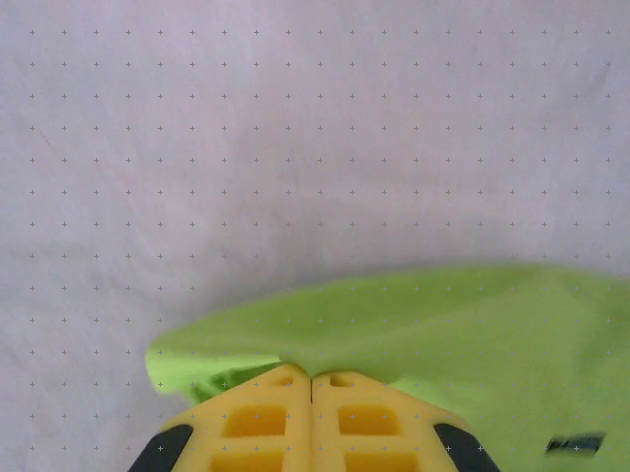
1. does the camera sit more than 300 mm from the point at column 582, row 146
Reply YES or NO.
NO
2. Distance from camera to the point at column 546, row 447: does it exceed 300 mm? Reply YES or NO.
NO
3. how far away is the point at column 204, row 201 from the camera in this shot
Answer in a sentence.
Looking through the camera, the point at column 204, row 201 is about 221 mm away.
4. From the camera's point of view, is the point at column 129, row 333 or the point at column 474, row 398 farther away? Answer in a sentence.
Seen from the camera, of the point at column 474, row 398 and the point at column 129, row 333 the further one is the point at column 129, row 333.
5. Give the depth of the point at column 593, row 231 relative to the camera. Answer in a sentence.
The depth of the point at column 593, row 231 is 229 mm.
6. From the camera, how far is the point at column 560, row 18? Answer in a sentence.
From the viewpoint of this photo, the point at column 560, row 18 is 230 mm away.
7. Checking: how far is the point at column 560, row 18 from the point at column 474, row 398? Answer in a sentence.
As the crow flies, the point at column 560, row 18 to the point at column 474, row 398 is 226 mm.
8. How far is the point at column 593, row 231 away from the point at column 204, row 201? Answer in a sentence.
The segment joining the point at column 593, row 231 and the point at column 204, row 201 has a length of 231 mm.
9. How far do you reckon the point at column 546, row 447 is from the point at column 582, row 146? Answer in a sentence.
The distance of the point at column 546, row 447 from the point at column 582, row 146 is about 173 mm.
